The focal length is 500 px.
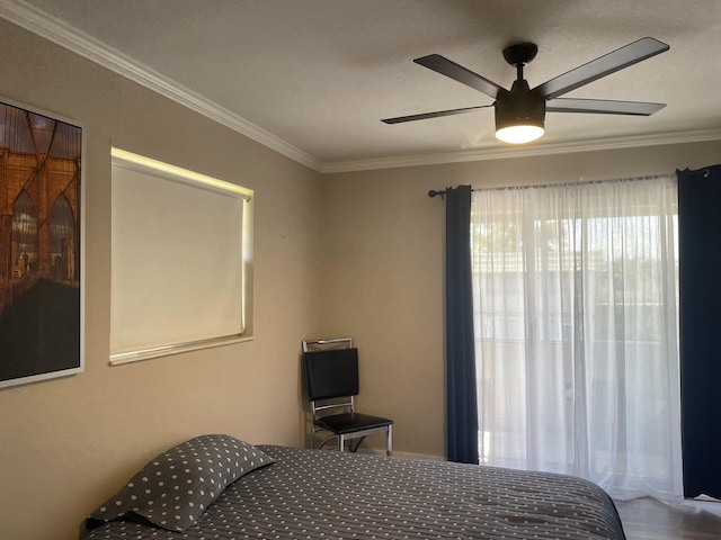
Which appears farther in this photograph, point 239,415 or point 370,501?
point 239,415

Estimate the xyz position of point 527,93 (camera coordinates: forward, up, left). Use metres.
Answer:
(2.08, 0.73, -0.69)

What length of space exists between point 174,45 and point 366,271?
8.12 feet

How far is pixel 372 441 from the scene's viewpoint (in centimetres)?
427

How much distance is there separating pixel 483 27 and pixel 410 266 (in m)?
2.32

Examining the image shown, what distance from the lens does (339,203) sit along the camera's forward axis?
4.39m

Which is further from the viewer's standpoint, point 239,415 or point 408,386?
point 408,386

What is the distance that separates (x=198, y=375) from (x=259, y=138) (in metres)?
1.63

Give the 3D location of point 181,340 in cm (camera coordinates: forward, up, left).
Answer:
(281, -39, 100)

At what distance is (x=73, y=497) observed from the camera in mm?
2092

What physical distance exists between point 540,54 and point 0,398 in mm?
2622

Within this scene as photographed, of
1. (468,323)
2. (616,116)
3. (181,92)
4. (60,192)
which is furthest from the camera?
(468,323)

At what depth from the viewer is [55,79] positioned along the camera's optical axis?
205cm

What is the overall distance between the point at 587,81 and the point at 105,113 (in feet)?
6.71

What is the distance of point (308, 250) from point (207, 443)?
196 centimetres

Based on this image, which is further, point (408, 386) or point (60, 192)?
point (408, 386)

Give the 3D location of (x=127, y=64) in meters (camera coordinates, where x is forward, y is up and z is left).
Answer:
(2.34, 0.96, 1.08)

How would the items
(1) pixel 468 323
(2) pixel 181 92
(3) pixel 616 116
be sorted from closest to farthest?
(2) pixel 181 92, (3) pixel 616 116, (1) pixel 468 323

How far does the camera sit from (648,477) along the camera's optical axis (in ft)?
11.5

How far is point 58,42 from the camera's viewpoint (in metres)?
2.04

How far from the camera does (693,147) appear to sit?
3494mm

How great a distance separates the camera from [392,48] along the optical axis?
2238mm

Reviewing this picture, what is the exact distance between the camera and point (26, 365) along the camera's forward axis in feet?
6.22
